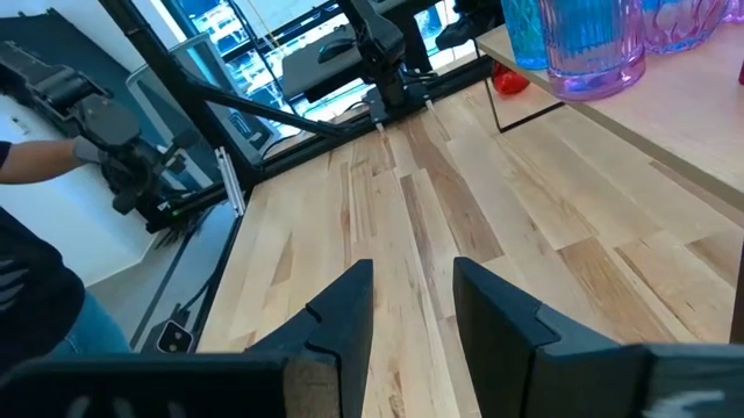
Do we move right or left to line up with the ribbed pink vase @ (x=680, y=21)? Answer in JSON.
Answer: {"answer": "right"}
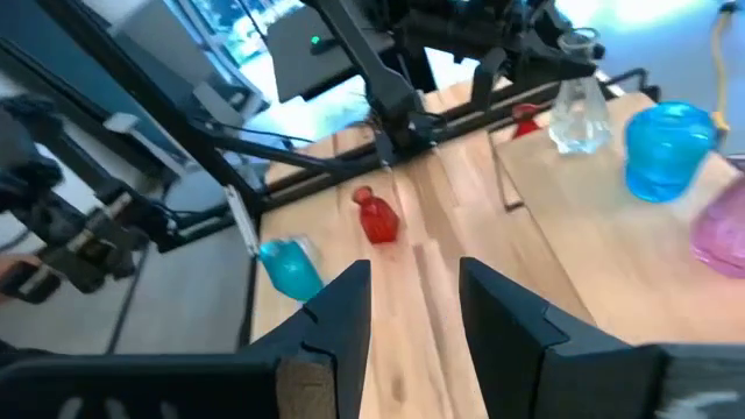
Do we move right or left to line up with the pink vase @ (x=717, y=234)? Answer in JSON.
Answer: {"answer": "right"}
